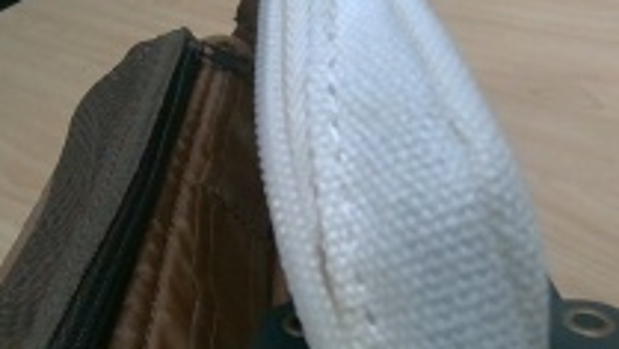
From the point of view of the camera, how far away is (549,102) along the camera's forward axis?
0.892ft

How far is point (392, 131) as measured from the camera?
0.068 metres

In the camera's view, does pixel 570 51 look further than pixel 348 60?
Yes

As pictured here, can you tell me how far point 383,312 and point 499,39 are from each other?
28.6 cm

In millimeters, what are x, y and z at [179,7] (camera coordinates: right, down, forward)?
(-90, -117, 458)

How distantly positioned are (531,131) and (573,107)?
0.076ft

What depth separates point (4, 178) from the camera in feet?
1.097

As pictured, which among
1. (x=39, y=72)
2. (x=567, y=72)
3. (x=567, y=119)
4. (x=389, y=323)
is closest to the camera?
(x=389, y=323)

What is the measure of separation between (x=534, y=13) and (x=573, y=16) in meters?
0.020

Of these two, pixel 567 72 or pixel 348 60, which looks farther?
pixel 567 72

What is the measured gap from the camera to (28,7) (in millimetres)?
542

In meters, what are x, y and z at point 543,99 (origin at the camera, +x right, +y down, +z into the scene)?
(0.103, -0.033, 0.276)

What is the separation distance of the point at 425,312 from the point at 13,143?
34.6 centimetres

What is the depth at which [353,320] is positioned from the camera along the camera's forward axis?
0.063m

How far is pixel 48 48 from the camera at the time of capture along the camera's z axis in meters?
0.459

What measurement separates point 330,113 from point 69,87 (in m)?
0.366

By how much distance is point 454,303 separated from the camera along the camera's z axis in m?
0.064

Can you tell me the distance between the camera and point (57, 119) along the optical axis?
370 mm

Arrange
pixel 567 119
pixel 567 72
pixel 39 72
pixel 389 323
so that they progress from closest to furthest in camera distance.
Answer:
pixel 389 323
pixel 567 119
pixel 567 72
pixel 39 72

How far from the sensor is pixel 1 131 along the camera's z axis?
14.84 inches

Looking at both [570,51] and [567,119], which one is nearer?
[567,119]

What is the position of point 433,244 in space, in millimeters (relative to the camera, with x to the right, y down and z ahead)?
(13, 7, 64)
